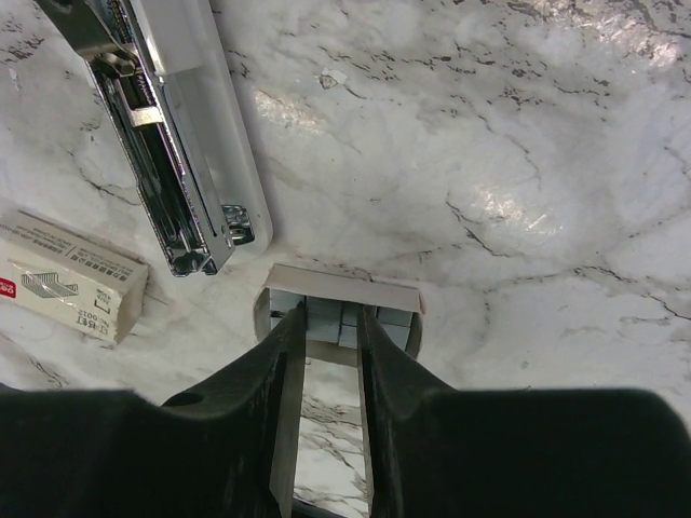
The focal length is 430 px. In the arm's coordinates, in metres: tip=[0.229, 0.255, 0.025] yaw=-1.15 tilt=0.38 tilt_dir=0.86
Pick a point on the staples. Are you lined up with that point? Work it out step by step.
Staples: pixel (329, 322)
Spot straight below the gripper: (332, 313)
Error right in the picture ~ -0.002 m
Error up in the picture ~ -0.005 m
Picture right, in the arm's axes = (cos(yaw), sin(yaw)) = (cos(-1.15), sin(-1.15)) = (0.408, -0.913)
Picture up, in the arm's axes = (-sin(yaw), cos(yaw)) = (0.913, 0.408)
Move = error right * picture right + error up * picture up = -0.002 * (0.408, -0.913) + (-0.005) * (0.913, 0.408) = (-0.005, 0.000) m
Target = tip + move = (0.229, 0.255) + (-0.005, 0.000) = (0.224, 0.255) m
Length of the move = sqrt((-0.005)**2 + 0.000**2) = 0.005 m
Lined up (within 0.02 m)? 0.005 < 0.02, so yes
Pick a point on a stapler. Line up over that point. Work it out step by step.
Stapler: pixel (184, 140)
Spot straight below the gripper: (332, 313)
Error right in the picture ~ -0.034 m
Error up in the picture ~ 0.064 m
Picture right, in the arm's axes = (cos(yaw), sin(yaw)) = (cos(-1.15), sin(-1.15)) = (0.408, -0.913)
Picture up, in the arm's axes = (-sin(yaw), cos(yaw)) = (0.913, 0.408)
Move = error right * picture right + error up * picture up = -0.034 * (0.408, -0.913) + 0.064 * (0.913, 0.408) = (0.045, 0.057) m
Target = tip + move = (0.229, 0.255) + (0.045, 0.057) = (0.274, 0.312) m
Length of the move = sqrt(0.045**2 + 0.057**2) = 0.073 m
Lined up already (within 0.02 m)? 0.073 >= 0.02, so no
